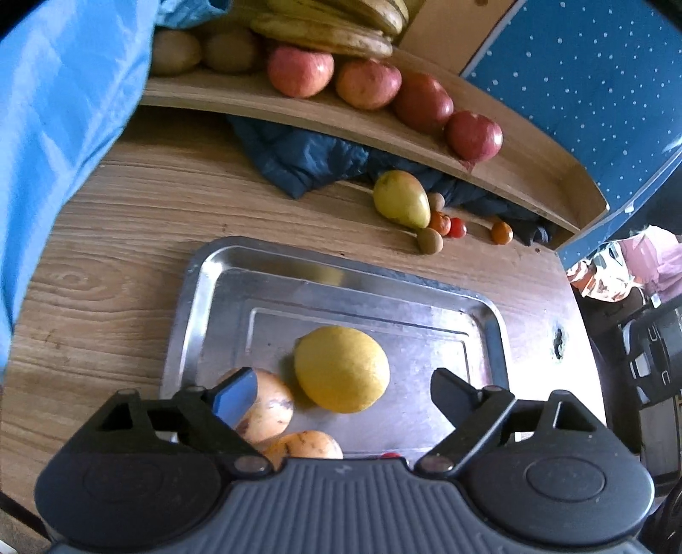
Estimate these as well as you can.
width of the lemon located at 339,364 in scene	0.061 meters.
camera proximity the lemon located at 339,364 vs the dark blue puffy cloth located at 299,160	The lemon.
